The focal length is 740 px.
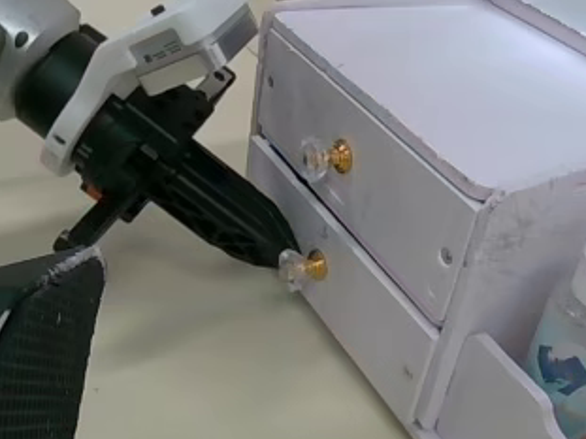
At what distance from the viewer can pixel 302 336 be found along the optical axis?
1.093 ft

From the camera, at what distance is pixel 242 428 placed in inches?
11.31

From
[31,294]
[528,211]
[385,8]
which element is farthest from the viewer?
[385,8]

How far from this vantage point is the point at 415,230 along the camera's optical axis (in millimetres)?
258

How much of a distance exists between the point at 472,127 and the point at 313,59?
77 millimetres

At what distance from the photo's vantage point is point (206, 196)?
307 mm

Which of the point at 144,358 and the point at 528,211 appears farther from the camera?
the point at 144,358

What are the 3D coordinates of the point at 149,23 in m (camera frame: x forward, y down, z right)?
(0.267, -0.071, -0.052)

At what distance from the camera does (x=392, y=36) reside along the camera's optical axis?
324 millimetres

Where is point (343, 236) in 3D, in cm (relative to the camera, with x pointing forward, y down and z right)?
(29.7, 0.7, 2.0)

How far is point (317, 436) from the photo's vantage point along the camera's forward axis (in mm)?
290

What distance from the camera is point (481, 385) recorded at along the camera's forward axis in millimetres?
253

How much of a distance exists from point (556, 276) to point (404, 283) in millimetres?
54

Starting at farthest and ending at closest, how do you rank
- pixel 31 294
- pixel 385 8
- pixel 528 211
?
1. pixel 385 8
2. pixel 528 211
3. pixel 31 294

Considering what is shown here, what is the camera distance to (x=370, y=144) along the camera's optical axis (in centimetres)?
27.4

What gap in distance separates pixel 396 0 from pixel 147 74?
141 mm

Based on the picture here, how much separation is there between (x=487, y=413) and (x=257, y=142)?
163mm

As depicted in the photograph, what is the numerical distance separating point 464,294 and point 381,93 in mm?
82

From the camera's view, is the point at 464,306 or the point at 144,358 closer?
the point at 464,306

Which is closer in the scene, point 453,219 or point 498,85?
point 453,219

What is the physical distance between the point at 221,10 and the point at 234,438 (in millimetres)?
160

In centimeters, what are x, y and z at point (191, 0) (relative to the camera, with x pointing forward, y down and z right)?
(26.9, -8.0, -3.7)

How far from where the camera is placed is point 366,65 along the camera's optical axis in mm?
296
